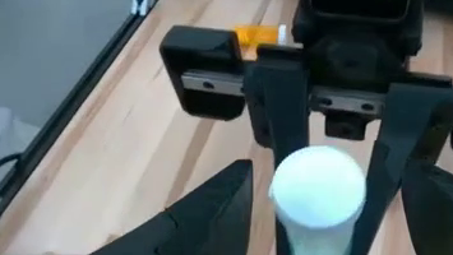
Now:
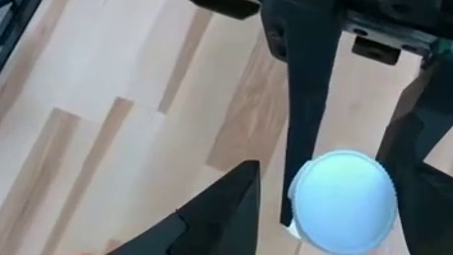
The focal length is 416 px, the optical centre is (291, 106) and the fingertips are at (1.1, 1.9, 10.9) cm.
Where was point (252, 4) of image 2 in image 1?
[236, 98]
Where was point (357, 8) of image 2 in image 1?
[321, 83]
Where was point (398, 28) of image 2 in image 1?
[356, 92]
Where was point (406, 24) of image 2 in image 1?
[362, 88]
